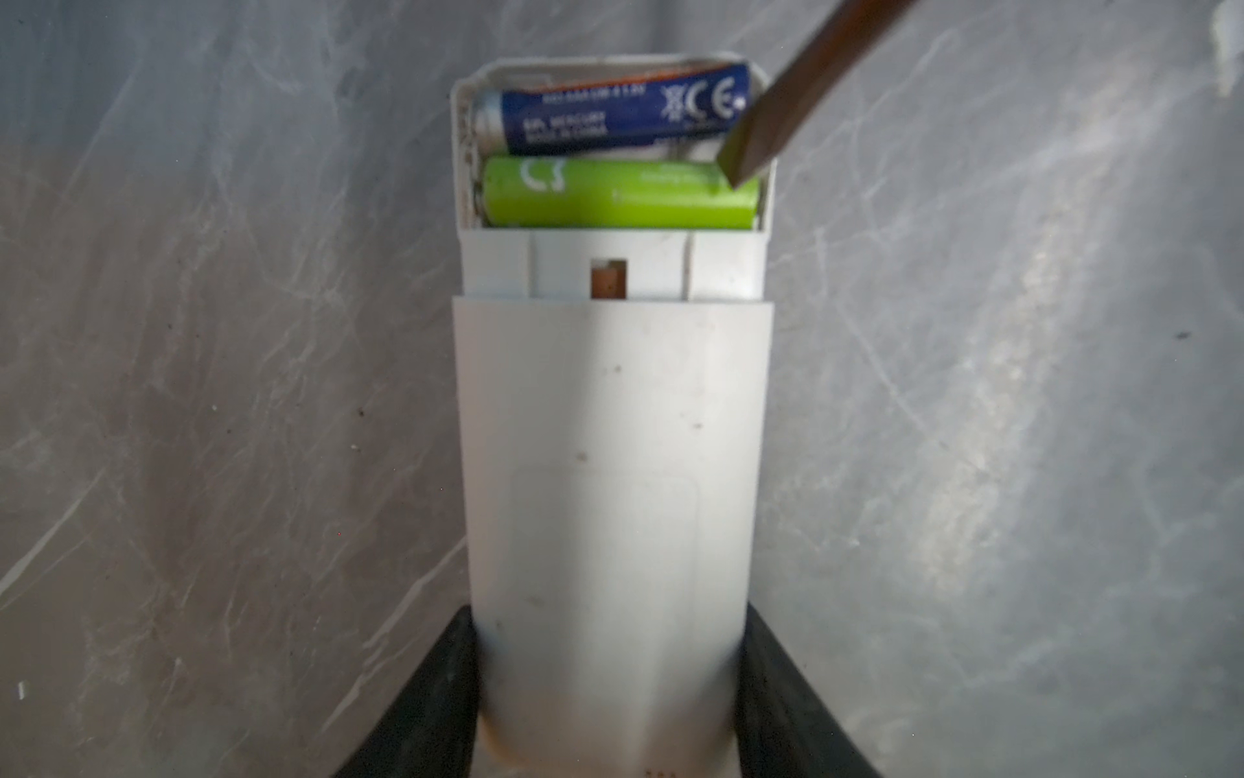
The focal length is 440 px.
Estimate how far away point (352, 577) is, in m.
0.128
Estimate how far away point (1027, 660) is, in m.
0.082
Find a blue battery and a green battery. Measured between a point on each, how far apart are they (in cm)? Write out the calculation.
Blue battery: at (632, 111), depth: about 6.6 cm
Green battery: at (538, 190), depth: about 6.7 cm
Difference across the image: about 1.8 cm
Depth difference = 6.7 - 6.6 = 0.1 cm
Distance = sqrt(difference across the image^2 + depth difference^2) = sqrt(1.8^2 + 0.1^2) = 1.8 cm
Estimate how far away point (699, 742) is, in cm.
8.3
